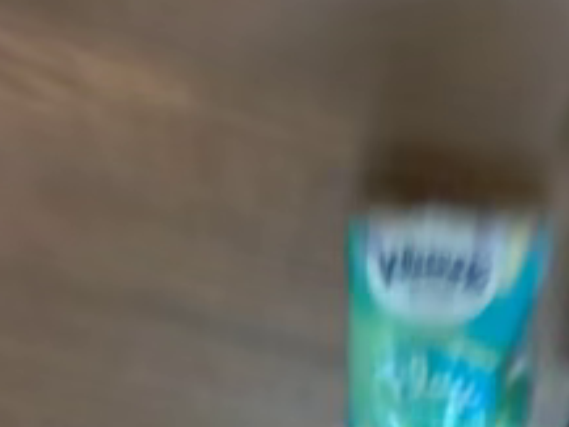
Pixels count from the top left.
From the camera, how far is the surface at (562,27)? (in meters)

0.218 meters

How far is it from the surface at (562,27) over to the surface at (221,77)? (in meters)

0.096 meters

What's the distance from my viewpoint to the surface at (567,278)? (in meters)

0.237 meters

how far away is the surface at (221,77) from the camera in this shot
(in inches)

9.9 inches

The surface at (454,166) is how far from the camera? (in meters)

0.238 meters

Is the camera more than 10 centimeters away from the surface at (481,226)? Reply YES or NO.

YES

